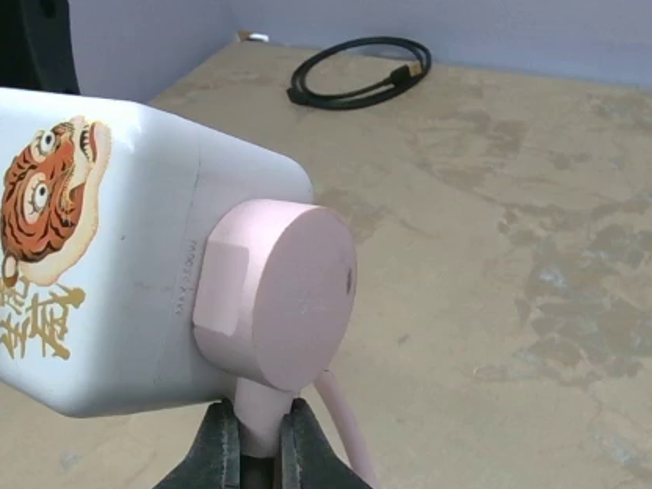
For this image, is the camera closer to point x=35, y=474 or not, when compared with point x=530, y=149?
yes
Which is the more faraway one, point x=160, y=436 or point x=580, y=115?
point x=580, y=115
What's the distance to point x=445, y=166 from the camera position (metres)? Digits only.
0.583
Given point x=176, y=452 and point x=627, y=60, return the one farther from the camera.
point x=627, y=60
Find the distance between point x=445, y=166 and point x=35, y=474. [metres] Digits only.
0.394
